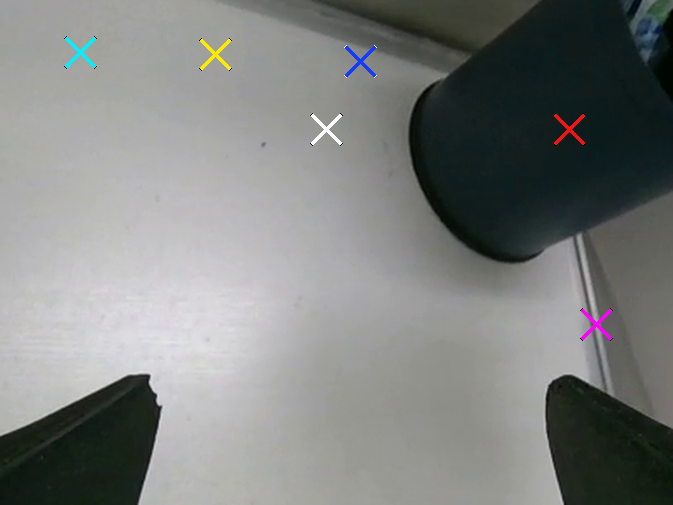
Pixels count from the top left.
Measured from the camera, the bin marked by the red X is 55.7 cm away.
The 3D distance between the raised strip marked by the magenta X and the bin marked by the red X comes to 32.8 cm.
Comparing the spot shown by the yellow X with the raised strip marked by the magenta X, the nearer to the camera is the spot shown by the yellow X.
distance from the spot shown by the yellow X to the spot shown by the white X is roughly 12.3 cm
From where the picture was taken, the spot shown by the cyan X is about 54.6 cm away.
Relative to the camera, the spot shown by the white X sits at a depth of 65.4 cm.
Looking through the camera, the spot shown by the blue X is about 71.2 cm away.
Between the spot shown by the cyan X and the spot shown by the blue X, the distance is 28.9 cm.
